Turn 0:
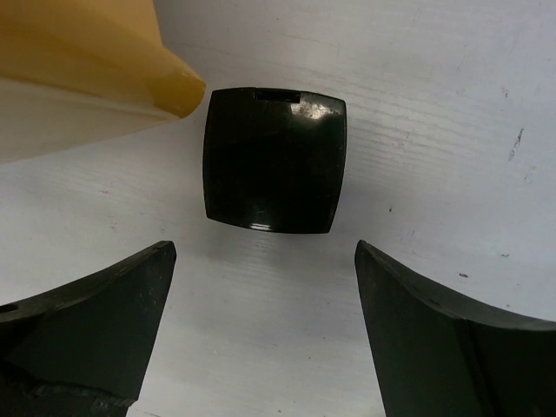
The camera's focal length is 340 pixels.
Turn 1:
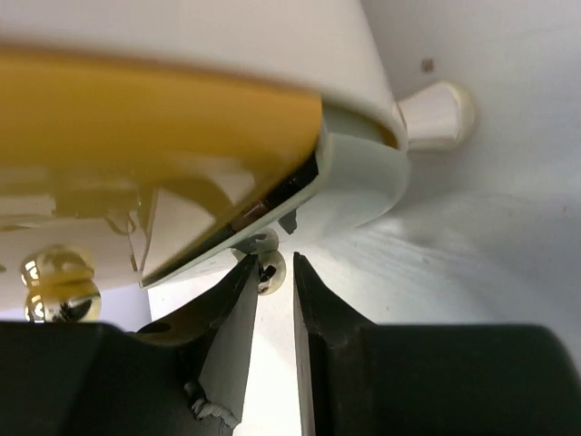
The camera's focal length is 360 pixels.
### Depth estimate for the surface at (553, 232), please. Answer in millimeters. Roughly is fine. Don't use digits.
one hundred thirteen millimetres

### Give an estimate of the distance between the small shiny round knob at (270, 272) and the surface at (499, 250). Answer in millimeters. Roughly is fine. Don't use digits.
ninety-three millimetres

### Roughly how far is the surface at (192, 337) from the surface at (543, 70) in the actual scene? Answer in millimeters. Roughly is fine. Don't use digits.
one hundred twenty-five millimetres

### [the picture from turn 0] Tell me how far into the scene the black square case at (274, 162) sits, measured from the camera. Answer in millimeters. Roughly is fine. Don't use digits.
one hundred fifty-six millimetres

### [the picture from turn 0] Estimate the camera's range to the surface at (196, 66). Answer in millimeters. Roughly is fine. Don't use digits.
one hundred seventy-three millimetres

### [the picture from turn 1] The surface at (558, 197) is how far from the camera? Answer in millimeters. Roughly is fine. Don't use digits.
one hundred ten millimetres

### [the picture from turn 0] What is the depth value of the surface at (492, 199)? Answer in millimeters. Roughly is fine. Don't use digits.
one hundred sixty-five millimetres

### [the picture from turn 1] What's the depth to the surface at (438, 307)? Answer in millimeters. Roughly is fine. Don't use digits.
one hundred fifty-five millimetres

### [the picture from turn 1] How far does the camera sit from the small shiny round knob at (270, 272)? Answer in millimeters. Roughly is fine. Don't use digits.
one hundred sixty-three millimetres

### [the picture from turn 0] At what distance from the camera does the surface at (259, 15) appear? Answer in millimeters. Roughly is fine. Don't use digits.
one hundred sixty-four millimetres

